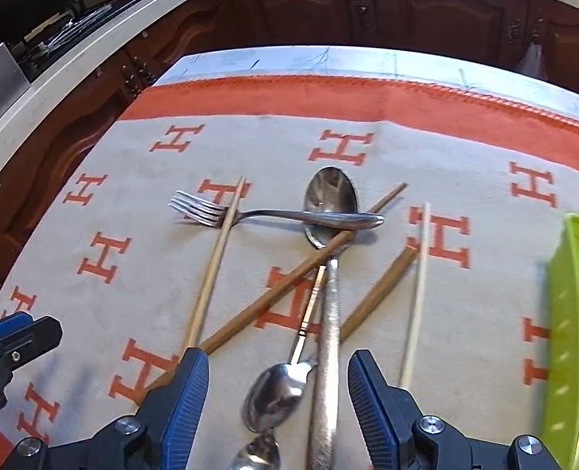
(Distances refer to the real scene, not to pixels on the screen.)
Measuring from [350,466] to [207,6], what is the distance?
0.85m

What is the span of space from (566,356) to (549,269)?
78 mm

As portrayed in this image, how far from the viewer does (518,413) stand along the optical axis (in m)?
0.15

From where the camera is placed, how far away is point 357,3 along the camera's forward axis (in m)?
0.67

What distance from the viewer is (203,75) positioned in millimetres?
439

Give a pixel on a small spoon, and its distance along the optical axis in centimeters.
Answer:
(275, 398), 17.7 centimeters

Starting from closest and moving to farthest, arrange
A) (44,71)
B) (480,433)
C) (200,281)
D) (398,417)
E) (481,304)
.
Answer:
(398,417), (480,433), (481,304), (200,281), (44,71)

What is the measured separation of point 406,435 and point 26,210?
1.631 ft

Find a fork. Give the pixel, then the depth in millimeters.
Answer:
[205, 212], 271 millimeters

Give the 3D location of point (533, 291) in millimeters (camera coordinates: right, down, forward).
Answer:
(166, 33, 190)

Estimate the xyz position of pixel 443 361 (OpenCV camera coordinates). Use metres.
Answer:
(0.090, 0.071, 0.177)

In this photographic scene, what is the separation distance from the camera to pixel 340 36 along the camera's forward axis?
75.7cm

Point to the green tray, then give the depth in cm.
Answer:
(566, 339), 14.2 cm

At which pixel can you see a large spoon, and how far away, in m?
(330, 203), 0.237 m

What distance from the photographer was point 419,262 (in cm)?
21.4

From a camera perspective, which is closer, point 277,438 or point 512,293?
point 277,438

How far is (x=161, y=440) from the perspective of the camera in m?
0.07

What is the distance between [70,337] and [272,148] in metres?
0.24

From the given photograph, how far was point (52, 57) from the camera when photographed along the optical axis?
422mm

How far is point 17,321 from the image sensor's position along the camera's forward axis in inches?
6.32

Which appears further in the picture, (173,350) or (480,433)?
(173,350)
